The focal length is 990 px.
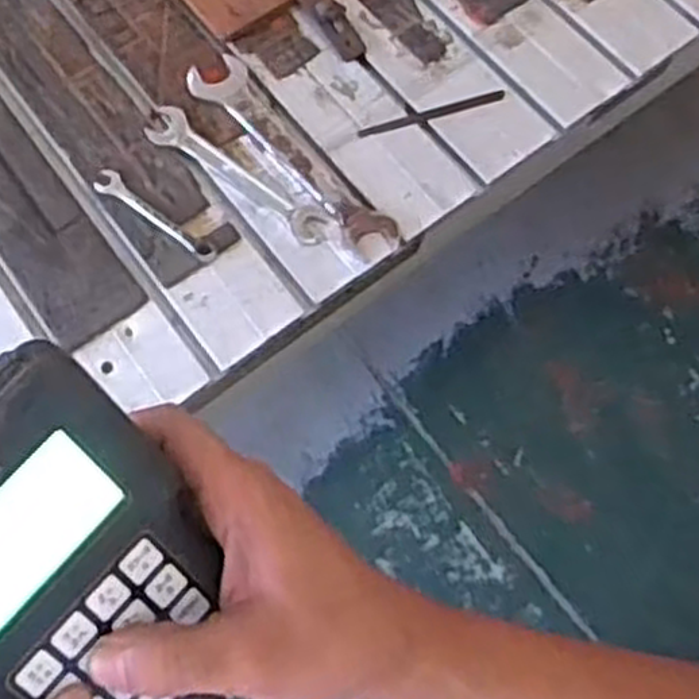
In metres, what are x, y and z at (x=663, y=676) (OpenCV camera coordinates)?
(0.119, 0.122, 0.433)

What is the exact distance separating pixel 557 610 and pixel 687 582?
204 mm

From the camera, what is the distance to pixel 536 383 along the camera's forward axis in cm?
165.7

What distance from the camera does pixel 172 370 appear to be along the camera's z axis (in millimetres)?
830

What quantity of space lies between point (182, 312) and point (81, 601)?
51.2 cm

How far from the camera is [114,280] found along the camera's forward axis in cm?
84.3

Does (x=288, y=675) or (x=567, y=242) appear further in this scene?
(x=567, y=242)

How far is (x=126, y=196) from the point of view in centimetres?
86.6

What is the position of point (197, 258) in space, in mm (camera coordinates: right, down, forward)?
(-133, -81, 849)

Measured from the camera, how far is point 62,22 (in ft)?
3.018

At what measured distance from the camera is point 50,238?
2.784 ft

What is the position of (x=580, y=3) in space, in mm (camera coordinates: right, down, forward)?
(234, -354, 990)

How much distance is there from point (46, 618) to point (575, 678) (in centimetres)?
20.4

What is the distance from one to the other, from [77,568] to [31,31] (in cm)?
71.9

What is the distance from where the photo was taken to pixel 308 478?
1570 mm

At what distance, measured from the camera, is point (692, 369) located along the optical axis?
1.705m

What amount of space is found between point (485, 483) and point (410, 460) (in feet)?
0.381

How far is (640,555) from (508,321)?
0.390 m

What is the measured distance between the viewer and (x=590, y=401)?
65.59 inches
